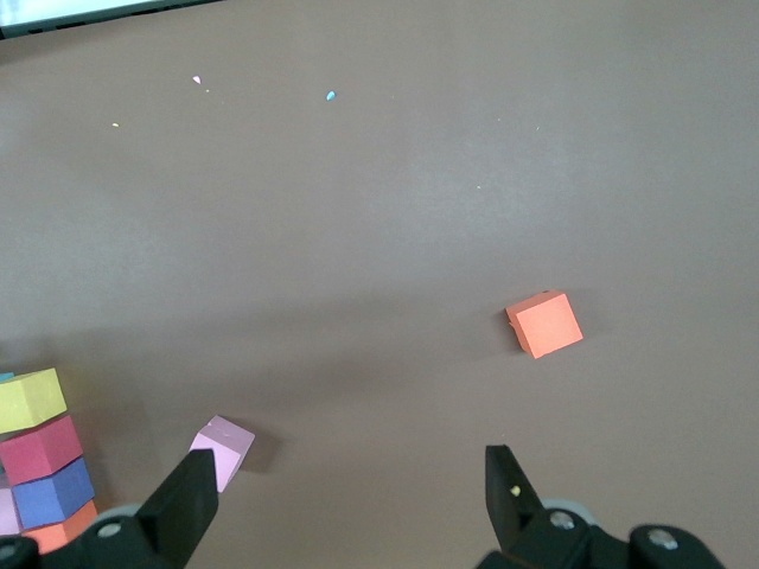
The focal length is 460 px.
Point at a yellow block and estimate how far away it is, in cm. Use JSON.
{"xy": [32, 400], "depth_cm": 59.1}
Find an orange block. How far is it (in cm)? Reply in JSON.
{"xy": [543, 323], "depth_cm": 53.5}
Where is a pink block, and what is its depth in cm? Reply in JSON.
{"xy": [228, 439], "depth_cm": 59.3}
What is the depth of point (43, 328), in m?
0.636
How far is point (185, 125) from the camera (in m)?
0.597
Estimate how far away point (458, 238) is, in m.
0.591
